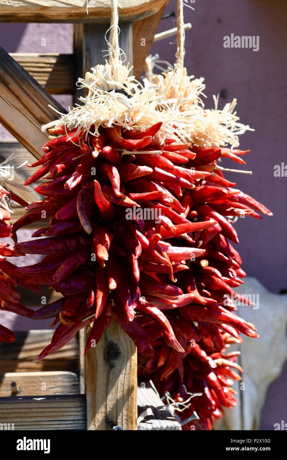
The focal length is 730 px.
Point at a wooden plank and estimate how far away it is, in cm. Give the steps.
Position in the image: (112, 381)
Edge pixels: (110, 429), (114, 321)
Apparent size = √((114 - 110)² + (429 - 321)²) = 108 px
Physical size ≈ 19.0 cm
Depth = focal length × physical size / apparent size = 730 × 19.0 / 108 = 128.4 cm
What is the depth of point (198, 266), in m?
1.366
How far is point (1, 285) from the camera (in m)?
1.241
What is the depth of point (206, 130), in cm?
137.8
